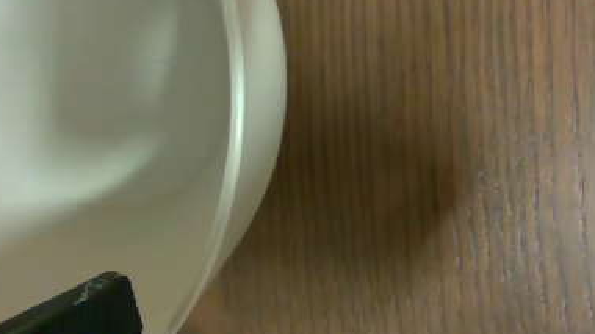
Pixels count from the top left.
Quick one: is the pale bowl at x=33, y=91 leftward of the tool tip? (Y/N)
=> Y
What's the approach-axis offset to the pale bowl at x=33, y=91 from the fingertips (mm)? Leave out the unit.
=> 95
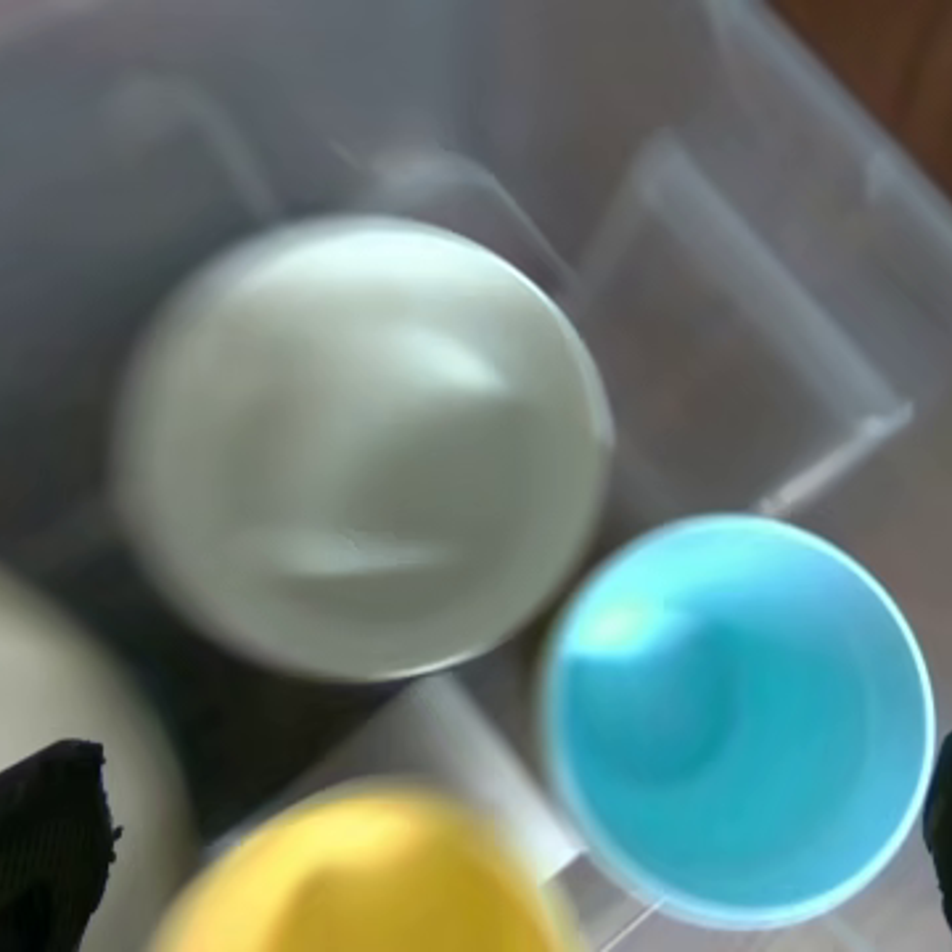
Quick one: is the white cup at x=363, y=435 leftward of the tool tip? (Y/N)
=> Y
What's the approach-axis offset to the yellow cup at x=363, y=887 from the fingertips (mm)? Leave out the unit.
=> 30
